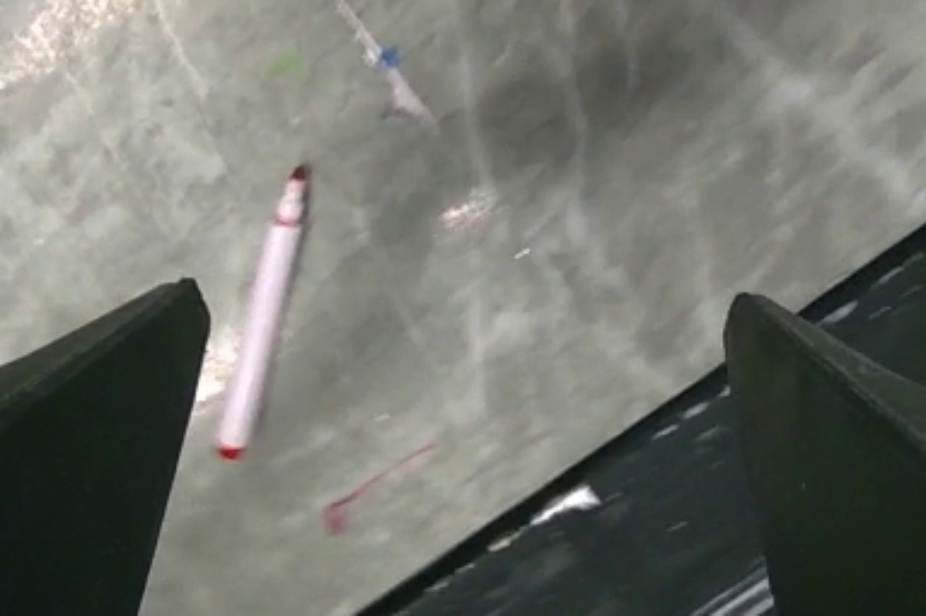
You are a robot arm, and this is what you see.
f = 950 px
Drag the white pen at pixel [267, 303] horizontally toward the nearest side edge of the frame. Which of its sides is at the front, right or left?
left
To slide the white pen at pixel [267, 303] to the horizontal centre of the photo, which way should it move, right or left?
right
